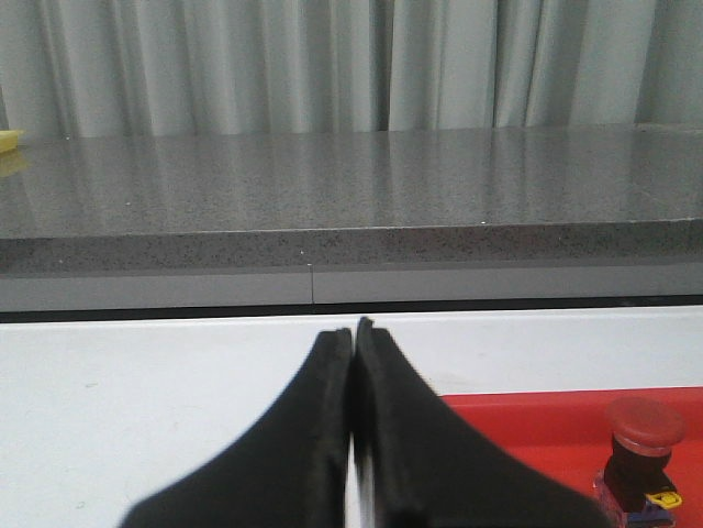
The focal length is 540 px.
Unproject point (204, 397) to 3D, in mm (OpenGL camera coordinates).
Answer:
(-123, -132, -452)

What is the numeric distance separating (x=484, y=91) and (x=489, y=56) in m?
0.07

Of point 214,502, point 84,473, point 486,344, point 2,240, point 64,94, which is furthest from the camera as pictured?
point 64,94

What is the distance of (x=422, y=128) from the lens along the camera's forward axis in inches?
48.79

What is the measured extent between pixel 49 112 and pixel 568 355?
3.773ft

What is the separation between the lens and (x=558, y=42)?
1170 mm

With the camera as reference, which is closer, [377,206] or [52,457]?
[52,457]

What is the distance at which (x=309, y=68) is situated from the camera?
111.9 cm

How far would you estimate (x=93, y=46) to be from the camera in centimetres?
111.4

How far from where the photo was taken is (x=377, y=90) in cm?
118.8

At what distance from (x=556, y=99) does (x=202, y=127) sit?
0.80 metres

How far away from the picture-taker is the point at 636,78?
3.879 feet

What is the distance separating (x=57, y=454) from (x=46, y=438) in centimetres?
2.6

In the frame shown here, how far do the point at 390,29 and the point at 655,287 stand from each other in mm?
807

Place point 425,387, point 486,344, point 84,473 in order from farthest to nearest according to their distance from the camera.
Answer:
point 486,344 > point 84,473 > point 425,387

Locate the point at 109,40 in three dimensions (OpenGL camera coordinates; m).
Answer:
(-0.505, 0.414, -1.129)

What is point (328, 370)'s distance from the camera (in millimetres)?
100

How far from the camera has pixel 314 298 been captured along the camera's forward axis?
587mm

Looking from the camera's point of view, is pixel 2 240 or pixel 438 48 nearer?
pixel 2 240

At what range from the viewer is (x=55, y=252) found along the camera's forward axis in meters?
0.56

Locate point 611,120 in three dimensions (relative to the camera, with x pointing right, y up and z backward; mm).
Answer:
(584, 268, -1224)

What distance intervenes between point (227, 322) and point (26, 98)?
0.87 m

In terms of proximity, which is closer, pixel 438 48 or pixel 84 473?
pixel 84 473
